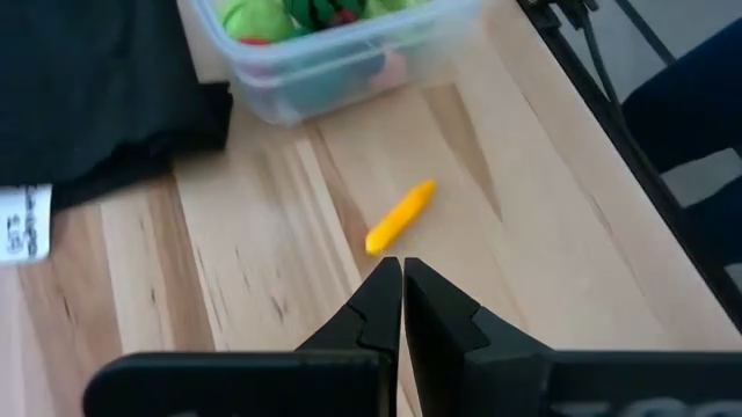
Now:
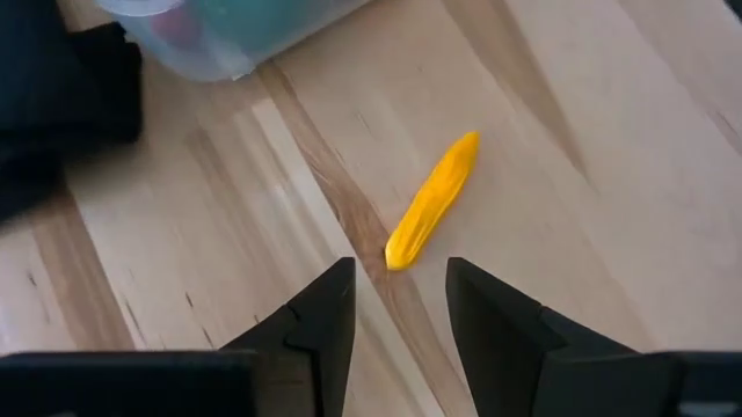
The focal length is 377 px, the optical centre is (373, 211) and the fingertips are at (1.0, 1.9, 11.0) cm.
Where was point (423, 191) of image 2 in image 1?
[394, 211]
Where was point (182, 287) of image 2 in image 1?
[234, 245]
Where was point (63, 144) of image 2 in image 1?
[185, 143]
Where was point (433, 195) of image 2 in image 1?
[400, 214]
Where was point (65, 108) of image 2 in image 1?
[194, 124]
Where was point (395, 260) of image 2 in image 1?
[372, 247]
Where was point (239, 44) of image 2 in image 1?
[295, 105]
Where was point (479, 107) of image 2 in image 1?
[437, 165]
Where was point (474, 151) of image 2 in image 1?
[430, 191]
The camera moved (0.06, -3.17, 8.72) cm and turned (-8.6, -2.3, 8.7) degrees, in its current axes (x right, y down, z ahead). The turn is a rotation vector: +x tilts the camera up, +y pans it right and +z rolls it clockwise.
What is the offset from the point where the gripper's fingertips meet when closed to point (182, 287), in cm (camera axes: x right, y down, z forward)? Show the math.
Match in image 1: (234, 245)
Lens distortion: small
With the camera's turn undone = (234, 245) rotated by (8.6, 2.3, -8.7) degrees = (254, 208)
Parallax in y = 208 - 287 = -79 px
Pixels from centre = 208 - 211 = -3 px
Depth = (focal length * move down - pixels from centre * move ahead) / parallax = (377 * (-3.17) - (-3) * 8.72) / (-79) = (-1195.09 - (-26.16)) / (-79) = -1168.93 / (-79) = 14.8 cm
Right of the camera = (x - centre x) * depth / focal length = (182 - 373) * 14.8 / 377 = -7.5 cm
Down from the camera = (y - centre y) * depth / focal length = (287 - 211) * 14.8 / 377 = 3.0 cm
Offset = (right, down, depth) - fingertips = (-7.5, 3.0, 14.8) - (1.0, 1.9, 11.0) = (-8.5, 1.1, 3.8) cm
If I closed now, would that point be between the fingertips? no
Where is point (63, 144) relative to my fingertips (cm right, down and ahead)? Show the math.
Match in image 1: (185, 143)
Lens distortion: small
With the camera's turn undone = (185, 143) rotated by (8.6, 2.3, -8.7) degrees = (185, 114)
Parallax in x = 185 - 63 = 122 px
Pixels from centre = 185 - 373 = -188 px
Depth = (focal length * move right - pixels from centre * move ahead) / parallax = (377 * 0.06 - (-188) * 8.72) / 122 = (22.62 - (-1639.36)) / 122 = 1661.98 / 122 = 13.6 cm
Right of the camera ~ -11.4 cm
Down from the camera ~ -2.5 cm
Offset = (right, down, depth) - fingertips = (-11.4, -2.5, 13.6) - (1.0, 1.9, 11.0) = (-12.4, -4.4, 2.6) cm
If I closed now, would that point be between the fingertips? no
